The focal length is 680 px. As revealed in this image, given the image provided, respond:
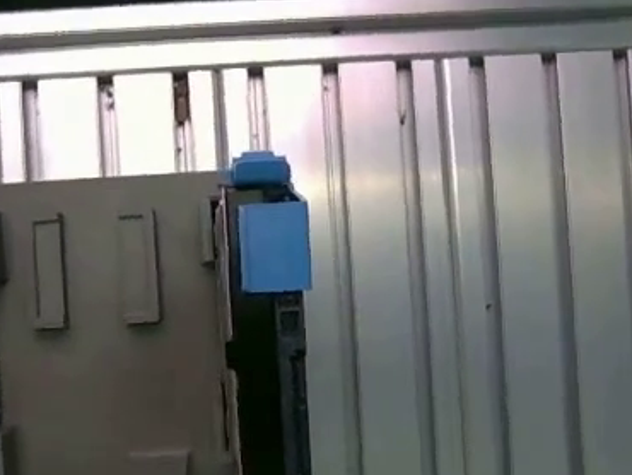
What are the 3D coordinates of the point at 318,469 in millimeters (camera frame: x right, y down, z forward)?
(1, 122, 357)

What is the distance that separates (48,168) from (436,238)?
21.0cm

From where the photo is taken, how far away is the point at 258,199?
0.670 feet

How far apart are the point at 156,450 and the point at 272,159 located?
0.668 ft

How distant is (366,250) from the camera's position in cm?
37.0

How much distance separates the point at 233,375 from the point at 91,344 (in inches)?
6.30

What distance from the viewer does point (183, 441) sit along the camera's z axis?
0.34 meters

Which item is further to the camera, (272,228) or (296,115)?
(296,115)

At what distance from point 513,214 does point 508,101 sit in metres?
0.06

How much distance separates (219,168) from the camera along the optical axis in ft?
1.18

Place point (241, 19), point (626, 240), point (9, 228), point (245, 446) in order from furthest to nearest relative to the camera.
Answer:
point (626, 240) → point (241, 19) → point (9, 228) → point (245, 446)

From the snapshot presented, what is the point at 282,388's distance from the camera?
0.661 ft

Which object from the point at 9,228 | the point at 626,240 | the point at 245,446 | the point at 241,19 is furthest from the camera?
the point at 626,240

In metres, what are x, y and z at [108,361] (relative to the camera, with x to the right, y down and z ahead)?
(-0.106, 0.063, 0.334)

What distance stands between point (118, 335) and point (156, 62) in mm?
146

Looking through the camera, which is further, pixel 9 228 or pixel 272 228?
pixel 9 228

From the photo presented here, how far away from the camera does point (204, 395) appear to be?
13.45 inches

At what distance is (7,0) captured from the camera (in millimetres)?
1159

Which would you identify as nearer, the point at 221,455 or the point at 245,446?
the point at 245,446

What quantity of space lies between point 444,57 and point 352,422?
0.20m

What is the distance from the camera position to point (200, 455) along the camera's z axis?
1.115 feet

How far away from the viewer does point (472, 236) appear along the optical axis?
1.244ft

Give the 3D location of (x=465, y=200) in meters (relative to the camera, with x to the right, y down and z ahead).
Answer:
(0.079, -0.019, 0.380)
